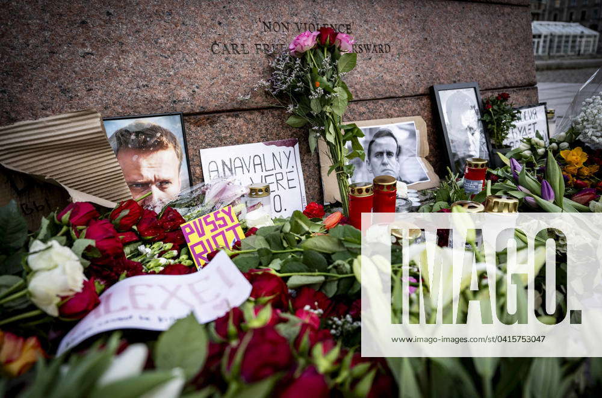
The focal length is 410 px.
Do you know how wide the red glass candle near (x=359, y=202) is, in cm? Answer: 5 cm, roughly.
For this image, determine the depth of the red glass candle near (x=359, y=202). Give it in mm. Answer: Estimated at 900 mm.
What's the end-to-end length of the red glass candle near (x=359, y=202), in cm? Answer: I'd say 10 cm.
